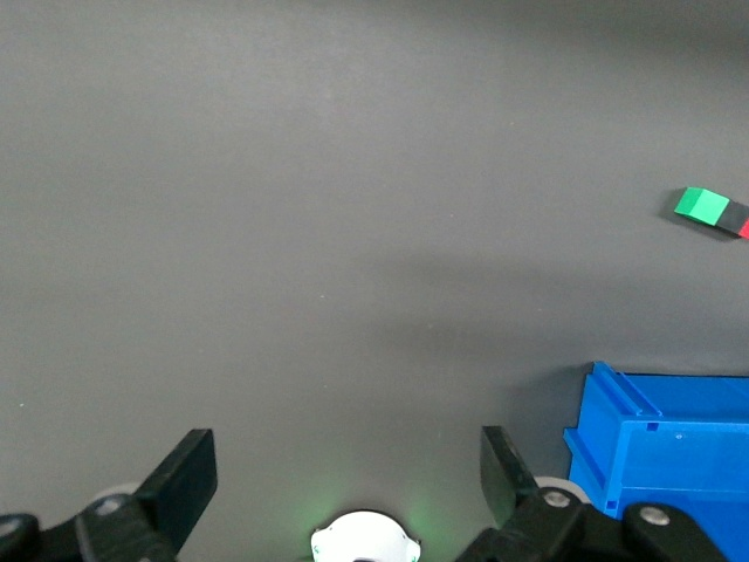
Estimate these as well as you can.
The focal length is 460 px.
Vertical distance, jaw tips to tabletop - 18.5 inches.
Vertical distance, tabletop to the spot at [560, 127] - 0.0 inches.
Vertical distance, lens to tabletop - 23.9 inches.
